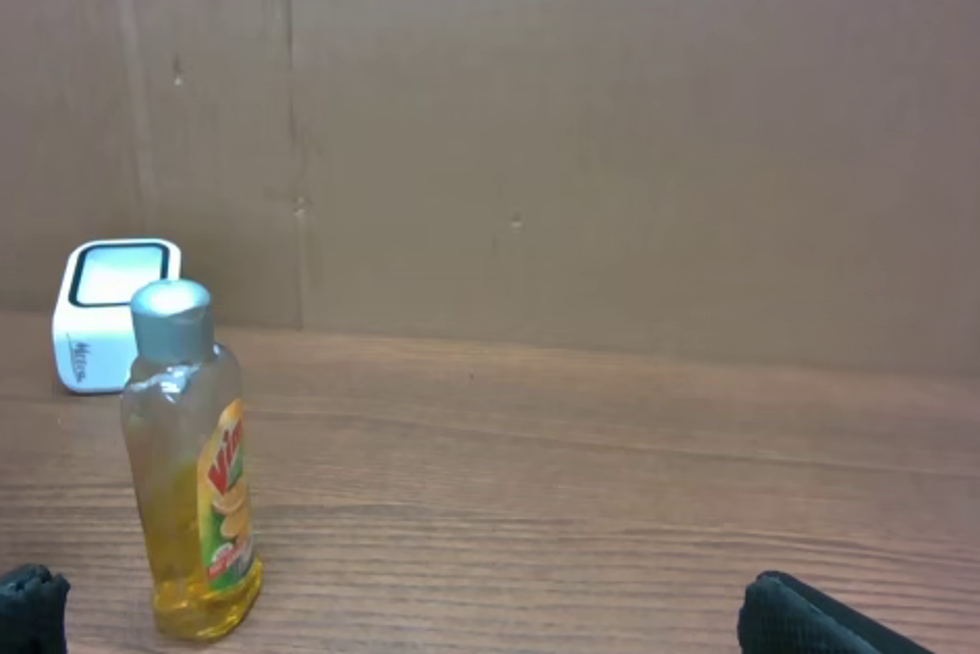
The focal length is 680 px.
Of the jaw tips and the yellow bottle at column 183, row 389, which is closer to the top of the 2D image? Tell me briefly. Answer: The yellow bottle at column 183, row 389 is closer to the top edge than the jaw tips.
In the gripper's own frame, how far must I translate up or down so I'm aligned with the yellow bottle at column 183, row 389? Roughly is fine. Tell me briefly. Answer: Go 2 inches down.
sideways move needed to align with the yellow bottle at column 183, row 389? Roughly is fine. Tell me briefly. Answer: About 4 inches to the left, I think.
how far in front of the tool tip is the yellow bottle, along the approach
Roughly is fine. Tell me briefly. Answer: Looks like 7 inches.
